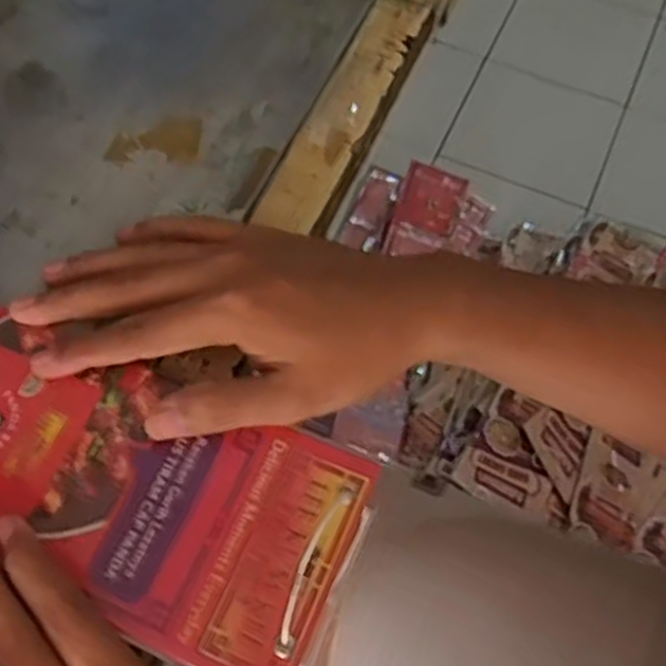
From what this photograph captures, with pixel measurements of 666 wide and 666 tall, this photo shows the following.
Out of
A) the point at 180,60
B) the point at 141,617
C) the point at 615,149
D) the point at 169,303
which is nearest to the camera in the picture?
the point at 141,617

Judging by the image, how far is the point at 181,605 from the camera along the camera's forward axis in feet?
1.077

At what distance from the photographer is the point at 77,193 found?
429 mm

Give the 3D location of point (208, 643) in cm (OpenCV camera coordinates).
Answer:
(-4.9, 12.0, 32.2)

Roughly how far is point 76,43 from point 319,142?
0.159 metres

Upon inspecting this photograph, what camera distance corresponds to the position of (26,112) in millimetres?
455

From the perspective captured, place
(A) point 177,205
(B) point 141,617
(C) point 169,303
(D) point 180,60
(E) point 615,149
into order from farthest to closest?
(E) point 615,149, (D) point 180,60, (A) point 177,205, (C) point 169,303, (B) point 141,617

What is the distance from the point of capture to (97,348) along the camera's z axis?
36.4cm

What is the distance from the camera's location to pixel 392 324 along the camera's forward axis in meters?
0.375

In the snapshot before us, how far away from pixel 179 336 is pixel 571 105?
1720 millimetres

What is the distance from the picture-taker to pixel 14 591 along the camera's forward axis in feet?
1.032

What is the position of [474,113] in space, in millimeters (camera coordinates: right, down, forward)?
(317, -501, 1944)

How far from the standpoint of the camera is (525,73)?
1.847 meters

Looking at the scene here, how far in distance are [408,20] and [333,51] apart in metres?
0.056

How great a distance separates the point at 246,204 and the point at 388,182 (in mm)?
1184

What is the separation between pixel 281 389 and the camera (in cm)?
36.0

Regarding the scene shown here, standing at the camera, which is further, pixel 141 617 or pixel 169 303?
pixel 169 303

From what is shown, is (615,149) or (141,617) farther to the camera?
(615,149)

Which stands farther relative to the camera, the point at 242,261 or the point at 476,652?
the point at 476,652

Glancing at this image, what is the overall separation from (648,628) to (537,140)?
5.394ft

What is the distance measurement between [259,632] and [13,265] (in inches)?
8.39

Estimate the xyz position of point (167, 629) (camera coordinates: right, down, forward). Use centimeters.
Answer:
(-6.5, 11.6, 32.3)

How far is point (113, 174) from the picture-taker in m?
0.437
